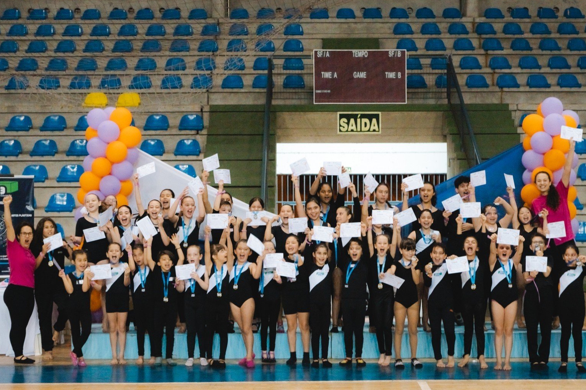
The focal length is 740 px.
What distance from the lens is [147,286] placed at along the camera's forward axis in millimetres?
7719

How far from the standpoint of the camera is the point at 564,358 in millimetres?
7239

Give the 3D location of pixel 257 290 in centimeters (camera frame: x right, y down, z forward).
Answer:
(-37, 100, 777)

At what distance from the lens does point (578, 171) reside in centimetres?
1242

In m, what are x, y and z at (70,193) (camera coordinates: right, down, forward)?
(-3.76, -0.03, 12.66)

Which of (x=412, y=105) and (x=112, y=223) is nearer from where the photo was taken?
(x=112, y=223)

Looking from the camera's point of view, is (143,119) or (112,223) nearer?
(112,223)

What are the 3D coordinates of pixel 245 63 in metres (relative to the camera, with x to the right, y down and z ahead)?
(-1.00, -2.74, 15.53)

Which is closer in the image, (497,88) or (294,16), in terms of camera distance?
(294,16)

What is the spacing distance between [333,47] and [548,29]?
4771 millimetres

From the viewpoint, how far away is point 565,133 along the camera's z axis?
7842 millimetres

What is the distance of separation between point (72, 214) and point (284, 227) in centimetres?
545

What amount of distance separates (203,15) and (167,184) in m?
8.03

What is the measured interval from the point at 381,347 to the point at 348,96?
594cm

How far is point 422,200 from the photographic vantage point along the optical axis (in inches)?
318

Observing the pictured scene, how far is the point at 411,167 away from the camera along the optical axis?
13828 millimetres

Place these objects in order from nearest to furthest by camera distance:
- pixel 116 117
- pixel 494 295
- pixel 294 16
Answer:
1. pixel 494 295
2. pixel 116 117
3. pixel 294 16

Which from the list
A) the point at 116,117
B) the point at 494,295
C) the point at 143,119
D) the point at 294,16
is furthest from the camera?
the point at 143,119

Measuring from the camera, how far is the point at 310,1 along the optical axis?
1296 centimetres

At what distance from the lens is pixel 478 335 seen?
24.7ft

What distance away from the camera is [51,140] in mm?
13399

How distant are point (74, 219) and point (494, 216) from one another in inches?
285

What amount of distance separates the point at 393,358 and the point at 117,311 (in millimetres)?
2995
